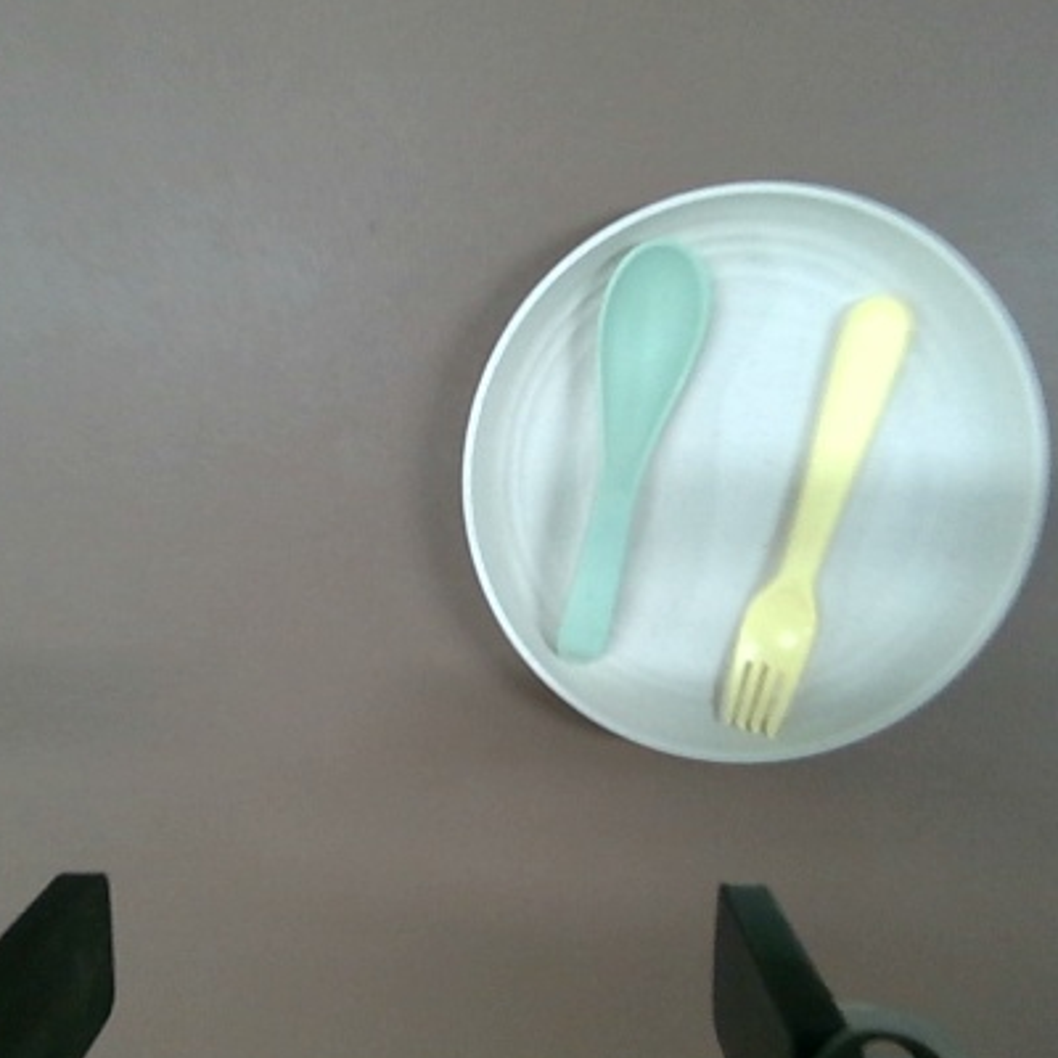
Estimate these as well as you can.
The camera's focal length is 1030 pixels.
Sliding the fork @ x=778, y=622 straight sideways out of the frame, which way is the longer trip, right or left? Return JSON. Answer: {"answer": "left"}
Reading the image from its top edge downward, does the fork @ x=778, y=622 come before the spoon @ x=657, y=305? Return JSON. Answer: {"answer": "no"}
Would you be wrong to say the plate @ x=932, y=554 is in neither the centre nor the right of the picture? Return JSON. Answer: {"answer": "yes"}
